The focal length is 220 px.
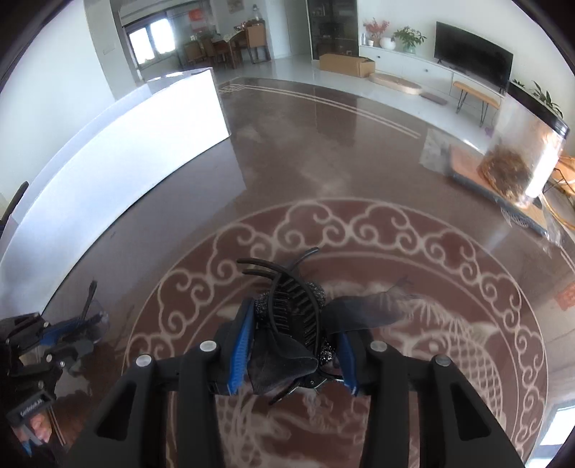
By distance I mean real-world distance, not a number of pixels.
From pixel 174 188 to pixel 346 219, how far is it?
18.6 cm

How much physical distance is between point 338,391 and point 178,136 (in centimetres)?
27.4

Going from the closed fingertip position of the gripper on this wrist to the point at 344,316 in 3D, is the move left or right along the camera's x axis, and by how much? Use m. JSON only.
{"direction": "right", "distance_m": 0.025}

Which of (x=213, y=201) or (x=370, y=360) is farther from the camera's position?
(x=213, y=201)

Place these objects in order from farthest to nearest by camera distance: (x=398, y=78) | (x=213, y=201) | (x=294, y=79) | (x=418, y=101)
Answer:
(x=294, y=79) → (x=398, y=78) → (x=418, y=101) → (x=213, y=201)

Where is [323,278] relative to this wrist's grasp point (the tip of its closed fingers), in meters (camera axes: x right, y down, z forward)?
(0.019, -0.016, 0.012)

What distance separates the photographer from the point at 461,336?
0.342 ft

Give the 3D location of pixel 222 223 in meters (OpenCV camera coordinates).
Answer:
(-0.058, -0.019, 0.178)

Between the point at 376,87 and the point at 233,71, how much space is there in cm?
257.6

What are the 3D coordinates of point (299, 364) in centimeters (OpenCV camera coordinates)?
(0.4, 5.7, 9.6)

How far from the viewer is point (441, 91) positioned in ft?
4.831

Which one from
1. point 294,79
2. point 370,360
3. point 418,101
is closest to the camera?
point 370,360

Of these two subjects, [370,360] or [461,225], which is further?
[461,225]

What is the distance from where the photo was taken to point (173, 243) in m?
0.174

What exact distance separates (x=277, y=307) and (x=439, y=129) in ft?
1.046

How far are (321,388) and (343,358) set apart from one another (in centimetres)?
3.8

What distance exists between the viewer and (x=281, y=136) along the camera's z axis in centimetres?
24.7

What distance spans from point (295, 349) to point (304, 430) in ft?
0.170

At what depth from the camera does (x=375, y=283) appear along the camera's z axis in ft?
0.442

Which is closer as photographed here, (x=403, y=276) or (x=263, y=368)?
(x=263, y=368)

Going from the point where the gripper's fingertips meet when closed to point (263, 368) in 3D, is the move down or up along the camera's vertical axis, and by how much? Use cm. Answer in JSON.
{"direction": "down", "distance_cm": 2.5}

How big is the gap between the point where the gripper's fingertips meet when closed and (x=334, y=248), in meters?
0.051

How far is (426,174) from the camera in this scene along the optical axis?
18.7 cm

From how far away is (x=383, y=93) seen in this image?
64.32 inches

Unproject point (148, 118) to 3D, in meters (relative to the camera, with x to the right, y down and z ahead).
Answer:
(-0.145, -0.129, 0.160)

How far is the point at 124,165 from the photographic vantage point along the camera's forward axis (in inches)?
6.70

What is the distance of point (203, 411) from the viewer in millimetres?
45
